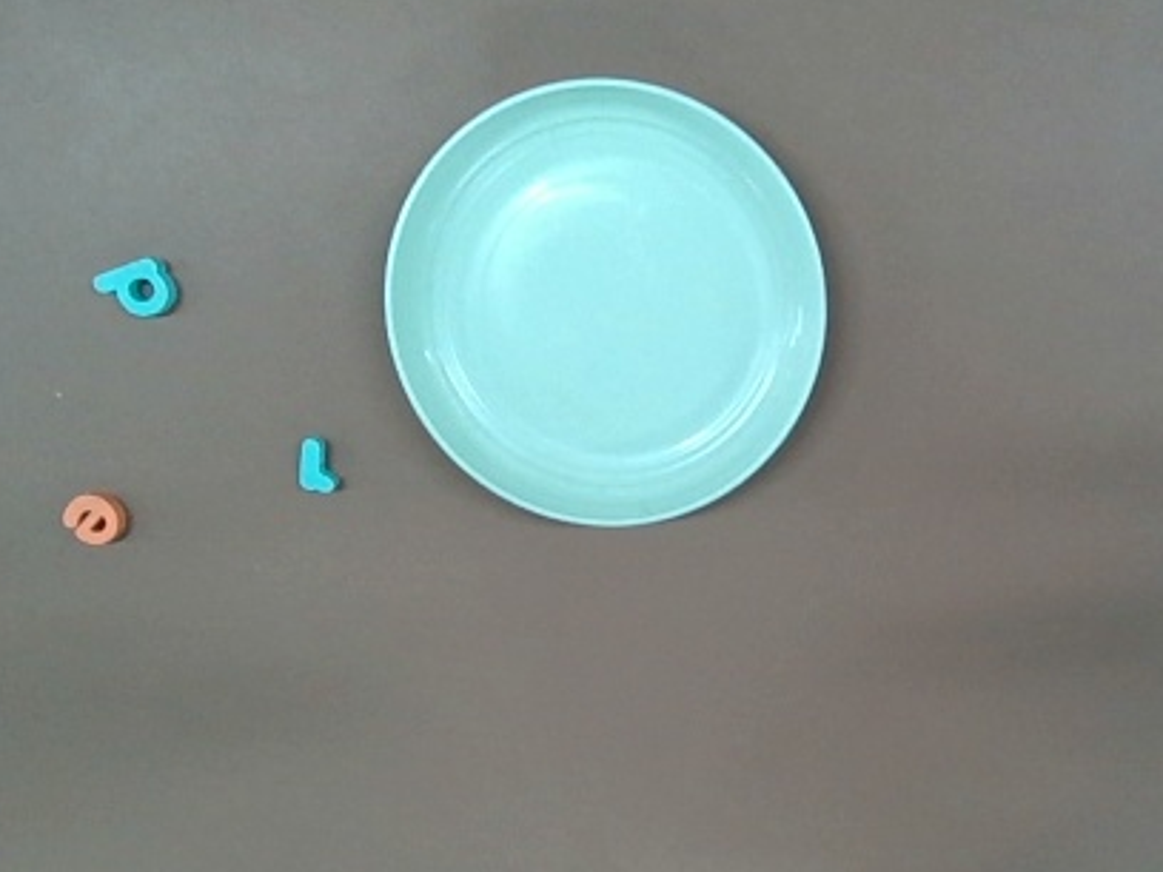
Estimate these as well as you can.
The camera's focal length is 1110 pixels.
<question>I'm curious how wide the blue plate is. In millimetres, please.</question>
<answer>~198 mm</answer>
